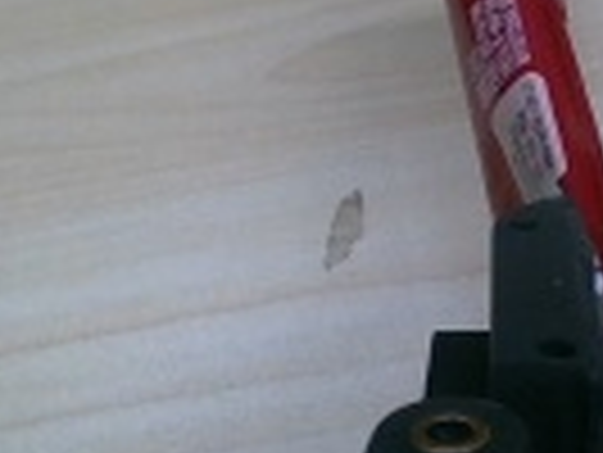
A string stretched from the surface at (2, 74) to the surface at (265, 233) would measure 6.9 cm.
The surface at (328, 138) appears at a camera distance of 19.1 cm.
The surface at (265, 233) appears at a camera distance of 18.2 cm.
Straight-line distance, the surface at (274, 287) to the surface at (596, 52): 7.9 cm.
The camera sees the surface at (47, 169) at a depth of 19.8 cm.
